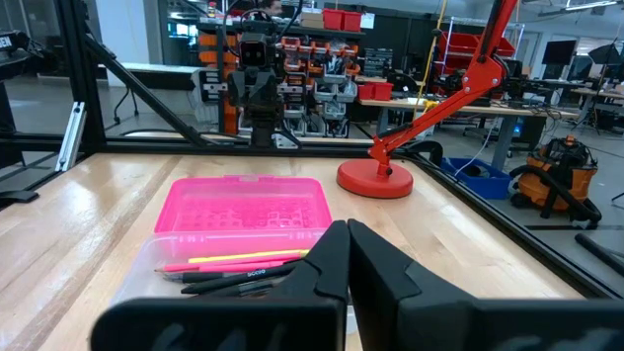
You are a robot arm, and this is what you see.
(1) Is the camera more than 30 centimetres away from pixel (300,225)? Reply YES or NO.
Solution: YES.
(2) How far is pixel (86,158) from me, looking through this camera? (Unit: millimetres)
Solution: Roughly 707 millimetres.
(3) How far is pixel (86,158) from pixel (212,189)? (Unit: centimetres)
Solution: I get 42.1 centimetres.
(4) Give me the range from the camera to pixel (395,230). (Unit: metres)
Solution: 0.478 metres or so.
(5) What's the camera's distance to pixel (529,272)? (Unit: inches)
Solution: Approximately 15.6 inches.
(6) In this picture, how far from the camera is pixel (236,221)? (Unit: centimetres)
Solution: It's about 44.5 centimetres away.
